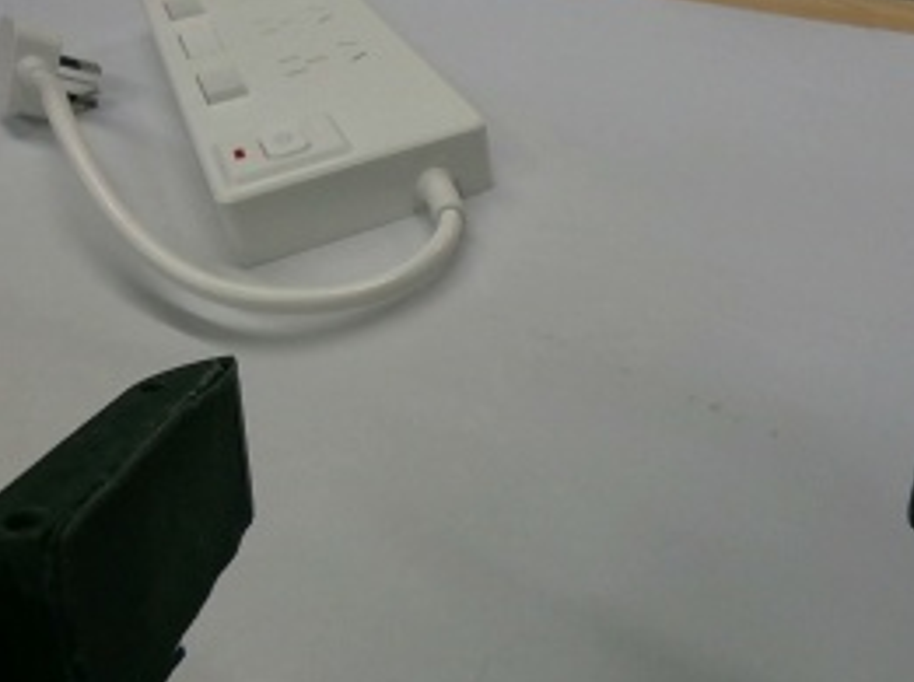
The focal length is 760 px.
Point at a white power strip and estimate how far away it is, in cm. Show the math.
Pixel: (323, 113)
Edge pixels: (188, 127), (414, 52)
Span in pixels = √((414 − 188)² + (127 − 52)²) = 238 px
Actual span ≈ 8.4 cm
Distance = focal length × actual span ÷ span in pixels = 760 × 8.4 ÷ 238 = 26.8 cm
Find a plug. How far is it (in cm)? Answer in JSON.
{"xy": [22, 43], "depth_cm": 28.8}
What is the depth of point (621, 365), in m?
0.192
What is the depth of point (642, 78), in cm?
30.7
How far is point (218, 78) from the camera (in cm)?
27.3
